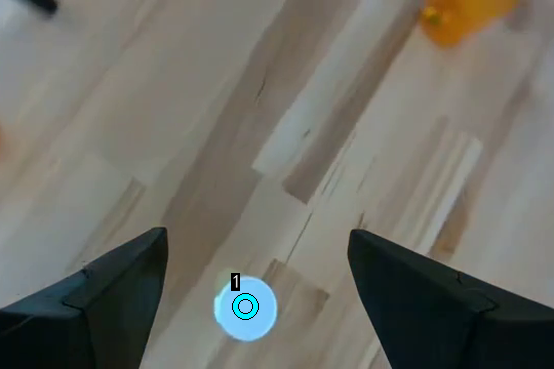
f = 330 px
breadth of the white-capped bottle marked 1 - 4.0 centimeters.
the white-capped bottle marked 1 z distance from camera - 20.1 centimeters.
